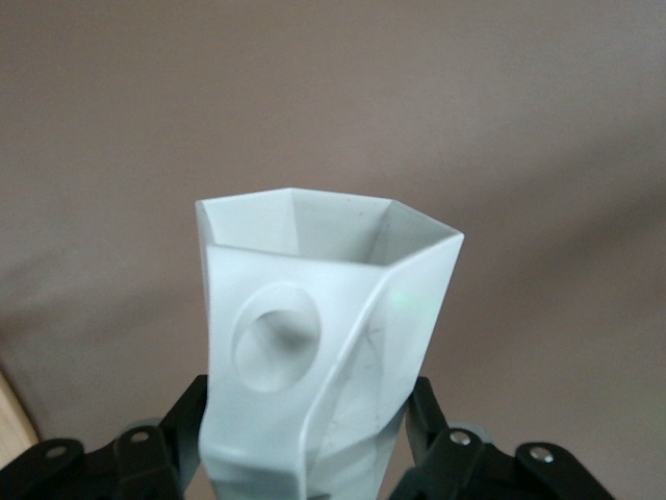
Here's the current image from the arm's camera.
Input: Check whether the distance from the camera to the cup at x=313, y=302 is below 0.2 metres.
1) Yes 2) No
Output: 1
Input: Estimate the distance from the camera to the surface at x=65, y=290.
1) 0.828 metres 2) 3.402 metres 3) 1.678 metres 4) 0.408 metres
Output: 4
Input: Depth of the surface at x=292, y=388 from the viewer?
1) 0.109 metres 2) 0.065 metres
Output: 1
